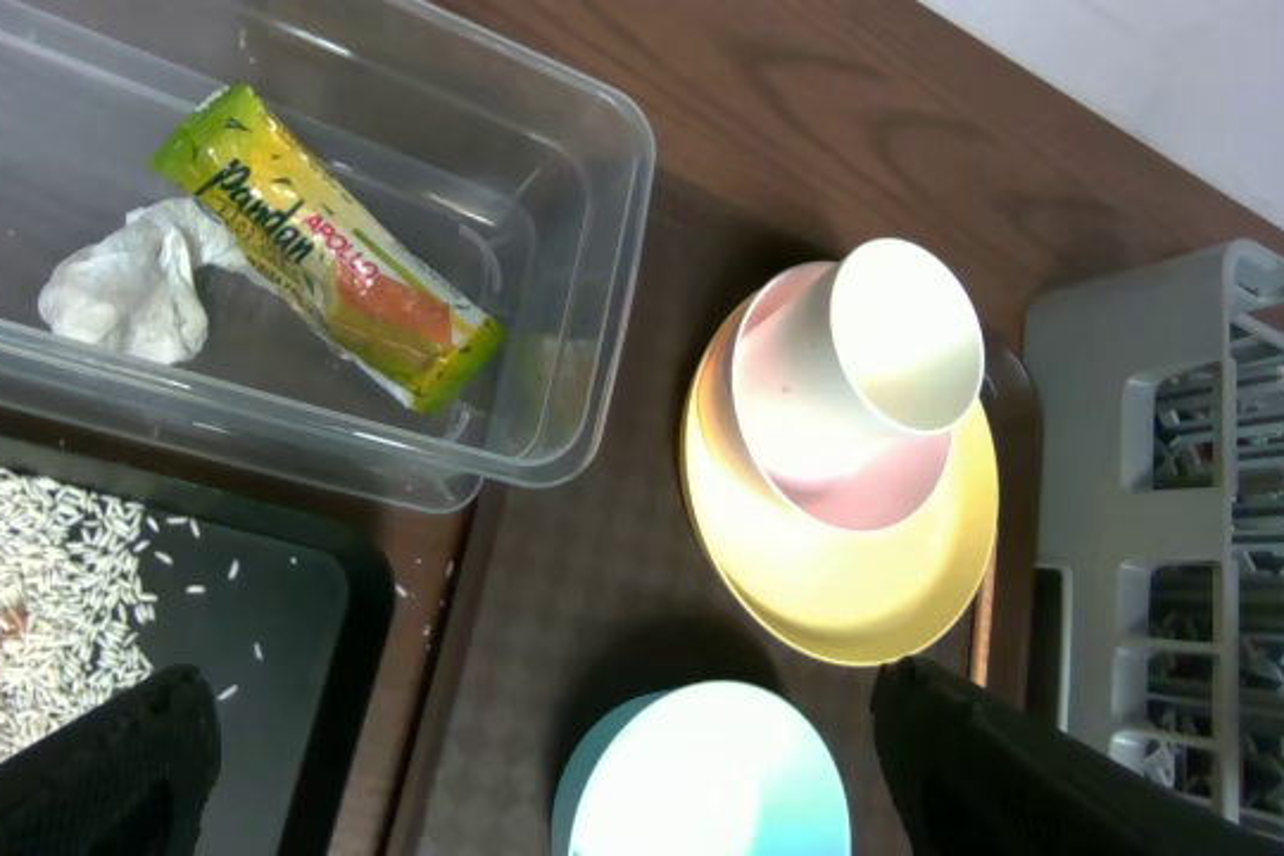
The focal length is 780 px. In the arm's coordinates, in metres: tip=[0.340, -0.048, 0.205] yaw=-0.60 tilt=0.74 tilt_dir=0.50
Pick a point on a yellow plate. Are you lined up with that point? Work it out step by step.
Yellow plate: at (859, 595)
Spot straight below the gripper: (321, 618)
Gap right in the picture ≈ 0.248 m
Gap up in the picture ≈ 0.007 m
Picture right, in the arm's axes = (cos(yaw), sin(yaw)) = (cos(-0.60), sin(-0.60)) = (0.825, -0.565)
Picture up, in the arm's axes = (-sin(yaw), cos(yaw)) = (0.565, 0.825)
Move = gap right × picture right + gap up × picture up = 0.248 × (0.825, -0.565) + 0.007 × (0.565, 0.825) = (0.209, -0.134) m
Goal = tip + move = (0.340, -0.048) + (0.209, -0.134) = (0.549, -0.182) m
Length of the move = √(0.209² + (-0.134)²) = 0.248 m
Lined up (within 0.02 m)? 0.248 ≥ 0.02, so no
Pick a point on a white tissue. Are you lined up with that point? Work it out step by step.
White tissue: at (120, 300)
Spot straight below the gripper: (321, 618)
Gap right in the picture ≈ -0.074 m
Gap up in the picture ≈ 0.101 m
Picture right, in the arm's axes = (cos(yaw), sin(yaw)) = (cos(-0.60), sin(-0.60)) = (0.825, -0.565)
Picture up, in the arm's axes = (-sin(yaw), cos(yaw)) = (0.565, 0.825)
Move = gap right × picture right + gap up × picture up = -0.074 × (0.825, -0.565) + 0.101 × (0.565, 0.825) = (-0.004, 0.125) m
Goal = tip + move = (0.340, -0.048) + (-0.004, 0.125) = (0.336, 0.077) m
Length of the move = √((-0.004)² + 0.125²) = 0.125 m
Lined up (within 0.02 m)? 0.125 ≥ 0.02, so no
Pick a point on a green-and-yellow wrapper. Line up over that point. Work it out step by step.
Green-and-yellow wrapper: at (379, 305)
Spot straight below the gripper: (321, 618)
Gap right in the picture ≈ 0.012 m
Gap up in the picture ≈ 0.116 m
Picture right, in the arm's axes = (cos(yaw), sin(yaw)) = (cos(-0.60), sin(-0.60)) = (0.825, -0.565)
Picture up, in the arm's axes = (-sin(yaw), cos(yaw)) = (0.565, 0.825)
Move = gap right × picture right + gap up × picture up = 0.012 × (0.825, -0.565) + 0.116 × (0.565, 0.825) = (0.075, 0.089) m
Goal = tip + move = (0.340, -0.048) + (0.075, 0.089) = (0.415, 0.041) m
Length of the move = √(0.075² + 0.089²) = 0.116 m
Lined up before the move (within 0.02 m)? 0.116 ≥ 0.02, so no
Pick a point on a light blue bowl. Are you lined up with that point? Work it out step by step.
Light blue bowl: at (702, 771)
Spot straight below the gripper: (321, 618)
Gap right in the picture ≈ 0.156 m
Gap up in the picture ≈ -0.064 m
Picture right, in the arm's axes = (cos(yaw), sin(yaw)) = (cos(-0.60), sin(-0.60)) = (0.825, -0.565)
Picture up, in the arm's axes = (-sin(yaw), cos(yaw)) = (0.565, 0.825)
Move = gap right × picture right + gap up × picture up = 0.156 × (0.825, -0.565) + (-0.064) × (0.565, 0.825) = (0.093, -0.141) m
Goal = tip + move = (0.340, -0.048) + (0.093, -0.141) = (0.433, -0.189) m
Length of the move = √(0.093² + (-0.141)²) = 0.169 m
Lined up (within 0.02 m)? 0.169 ≥ 0.02, so no
